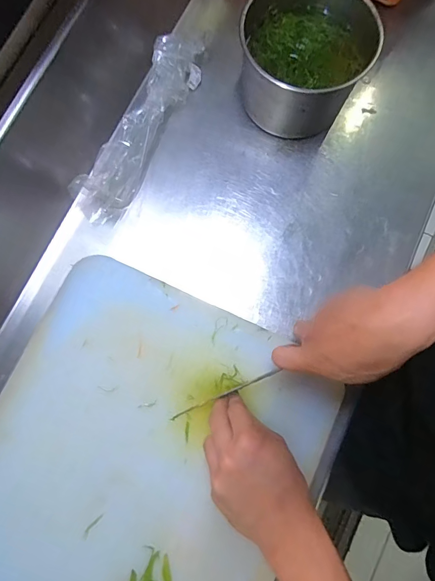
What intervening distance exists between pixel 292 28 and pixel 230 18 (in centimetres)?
15.3

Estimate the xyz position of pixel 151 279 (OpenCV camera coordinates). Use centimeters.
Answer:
(-7.8, -1.3, 43.9)

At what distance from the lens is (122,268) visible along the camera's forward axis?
0.441m

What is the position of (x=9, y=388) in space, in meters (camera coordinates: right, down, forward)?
(-0.228, 0.107, 0.409)

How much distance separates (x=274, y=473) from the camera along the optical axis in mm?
310

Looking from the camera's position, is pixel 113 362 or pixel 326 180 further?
pixel 326 180

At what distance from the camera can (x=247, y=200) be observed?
489mm

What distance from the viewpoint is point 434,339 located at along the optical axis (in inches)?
11.20

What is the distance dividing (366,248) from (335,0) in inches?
11.63

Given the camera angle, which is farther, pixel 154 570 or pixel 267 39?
pixel 267 39

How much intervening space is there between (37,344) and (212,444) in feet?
0.750

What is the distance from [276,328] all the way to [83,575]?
323 mm

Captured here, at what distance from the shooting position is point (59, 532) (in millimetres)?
379

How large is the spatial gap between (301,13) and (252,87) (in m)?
0.117

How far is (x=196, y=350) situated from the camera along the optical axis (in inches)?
16.62

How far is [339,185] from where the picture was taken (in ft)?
1.627

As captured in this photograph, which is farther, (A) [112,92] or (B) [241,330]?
(A) [112,92]

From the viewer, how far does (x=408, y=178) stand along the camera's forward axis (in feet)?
1.655

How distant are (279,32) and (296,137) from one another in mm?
123

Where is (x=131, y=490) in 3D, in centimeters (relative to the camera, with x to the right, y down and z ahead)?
(-9.1, 21.0, 39.5)

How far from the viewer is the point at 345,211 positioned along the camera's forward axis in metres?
0.489
